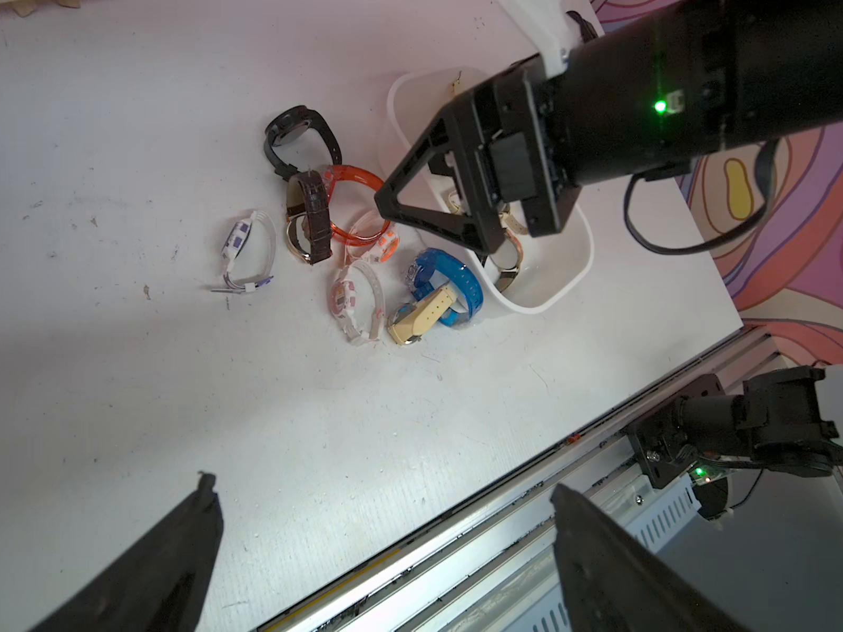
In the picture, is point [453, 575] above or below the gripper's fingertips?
below
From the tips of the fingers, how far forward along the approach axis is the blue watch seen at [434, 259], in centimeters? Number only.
23.8
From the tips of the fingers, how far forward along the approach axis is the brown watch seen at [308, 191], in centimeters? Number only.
21.5
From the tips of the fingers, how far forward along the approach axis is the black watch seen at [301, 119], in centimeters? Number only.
27.7
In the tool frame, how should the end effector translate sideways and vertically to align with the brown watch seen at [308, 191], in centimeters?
left by 5.5 / up by 4.3
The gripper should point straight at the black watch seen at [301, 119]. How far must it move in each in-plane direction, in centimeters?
left by 6.8 / up by 8.8
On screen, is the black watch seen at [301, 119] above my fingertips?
yes
